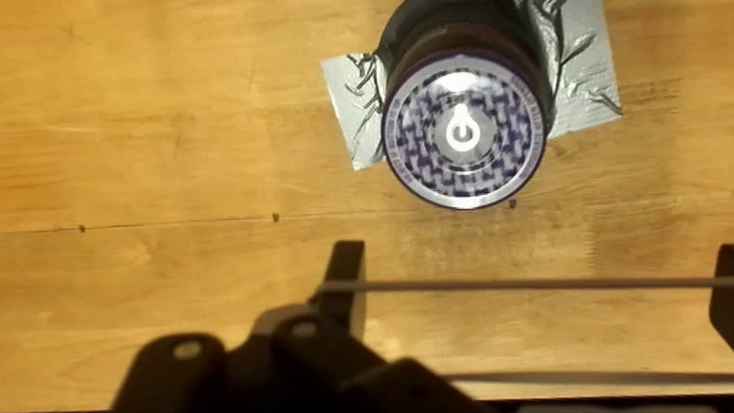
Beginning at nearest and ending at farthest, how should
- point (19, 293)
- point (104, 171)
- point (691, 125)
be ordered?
point (691, 125) < point (104, 171) < point (19, 293)

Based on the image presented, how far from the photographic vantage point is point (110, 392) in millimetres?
506

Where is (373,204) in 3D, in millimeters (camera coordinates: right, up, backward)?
(5, 2, -416)

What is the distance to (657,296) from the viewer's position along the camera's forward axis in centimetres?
40.9

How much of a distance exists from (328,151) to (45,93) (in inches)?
7.07

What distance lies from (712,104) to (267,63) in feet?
0.85

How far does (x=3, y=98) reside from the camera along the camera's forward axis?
427mm

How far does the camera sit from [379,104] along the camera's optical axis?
38.9 centimetres

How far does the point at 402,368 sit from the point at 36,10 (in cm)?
38.8

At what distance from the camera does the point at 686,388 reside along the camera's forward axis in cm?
43.1

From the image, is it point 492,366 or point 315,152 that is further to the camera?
point 492,366

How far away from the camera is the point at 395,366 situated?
98mm

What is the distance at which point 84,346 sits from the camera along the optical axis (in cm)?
49.5

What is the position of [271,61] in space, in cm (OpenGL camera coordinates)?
(-5.6, 8.6, -39.0)

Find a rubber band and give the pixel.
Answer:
(539, 285)

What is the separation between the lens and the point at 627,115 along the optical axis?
369 millimetres

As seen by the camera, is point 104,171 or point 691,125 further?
point 104,171

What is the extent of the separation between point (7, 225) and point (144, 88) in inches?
5.83
